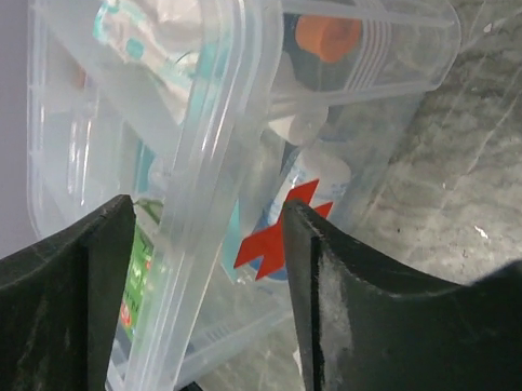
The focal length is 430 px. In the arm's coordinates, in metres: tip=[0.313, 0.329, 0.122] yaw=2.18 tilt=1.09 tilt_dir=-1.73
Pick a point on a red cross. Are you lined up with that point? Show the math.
Red cross: at (265, 243)
Where the gripper would land if lowered vertically: (215, 201)
Gap right in the picture: about -0.011 m (as if seen from straight overhead; perspective puts the point's pixel right of the landing spot)
Gap up in the picture: about -0.029 m
Picture right, in the arm's axes = (cos(yaw), sin(yaw)) = (cos(2.18), sin(2.18)) = (-0.572, 0.820)
Picture up, in the arm's axes = (-sin(yaw), cos(yaw)) = (-0.820, -0.572)
Move = gap right * picture right + gap up * picture up = -0.011 * (-0.572, 0.820) + (-0.029) * (-0.820, -0.572) = (0.030, 0.008) m
New position = tip + move = (0.313, 0.329) + (0.030, 0.008) = (0.343, 0.337) m
Length of the move = sqrt(0.030^2 + 0.008^2) = 0.031 m
Lined up (within 0.02 m)? 0.031 >= 0.02, so no
